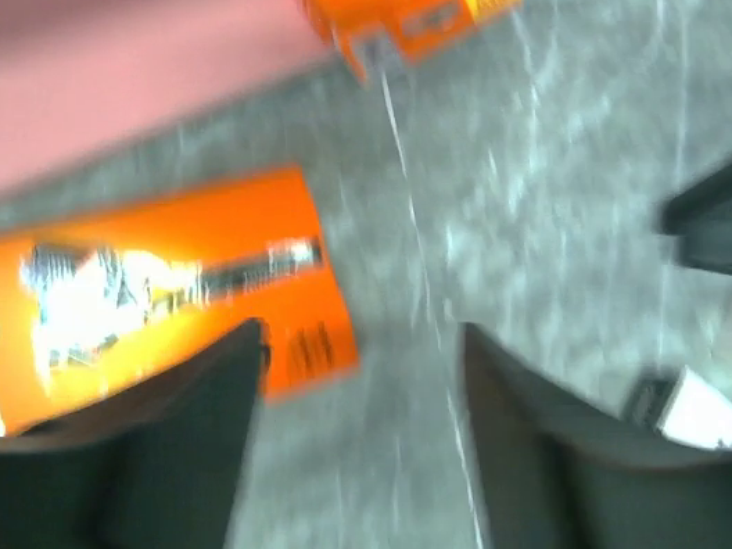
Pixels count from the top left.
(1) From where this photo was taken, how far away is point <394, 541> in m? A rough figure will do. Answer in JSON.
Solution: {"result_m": 0.27}
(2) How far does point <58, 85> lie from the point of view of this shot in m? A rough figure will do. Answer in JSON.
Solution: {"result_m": 0.23}
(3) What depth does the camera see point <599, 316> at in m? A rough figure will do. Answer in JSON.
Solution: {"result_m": 0.31}
